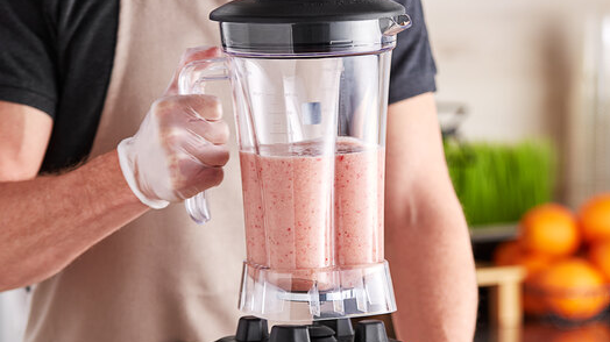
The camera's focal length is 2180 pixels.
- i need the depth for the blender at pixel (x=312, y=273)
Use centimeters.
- I'd say 184.9 centimeters.
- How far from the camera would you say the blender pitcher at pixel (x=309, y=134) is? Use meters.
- Its depth is about 1.847 meters.
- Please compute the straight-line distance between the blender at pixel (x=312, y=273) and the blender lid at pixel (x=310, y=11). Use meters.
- approx 0.228 meters
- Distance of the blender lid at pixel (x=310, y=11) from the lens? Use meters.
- Close to 1.775 meters.
